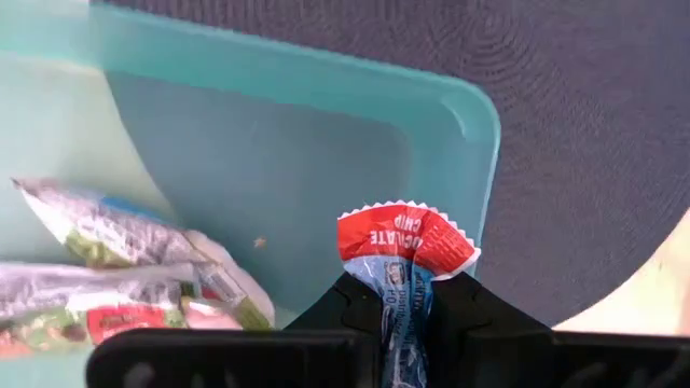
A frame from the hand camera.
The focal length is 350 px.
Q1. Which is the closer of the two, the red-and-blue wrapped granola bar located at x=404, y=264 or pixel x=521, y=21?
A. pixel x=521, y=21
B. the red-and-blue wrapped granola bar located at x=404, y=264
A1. B

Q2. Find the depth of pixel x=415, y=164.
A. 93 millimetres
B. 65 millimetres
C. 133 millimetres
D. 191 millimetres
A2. D

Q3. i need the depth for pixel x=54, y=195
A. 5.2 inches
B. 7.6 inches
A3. A

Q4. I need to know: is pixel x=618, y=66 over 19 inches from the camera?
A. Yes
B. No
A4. B

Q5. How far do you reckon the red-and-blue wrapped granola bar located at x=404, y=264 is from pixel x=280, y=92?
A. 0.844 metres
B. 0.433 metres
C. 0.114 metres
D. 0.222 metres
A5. C

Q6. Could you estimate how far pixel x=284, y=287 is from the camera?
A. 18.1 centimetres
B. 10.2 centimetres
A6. A

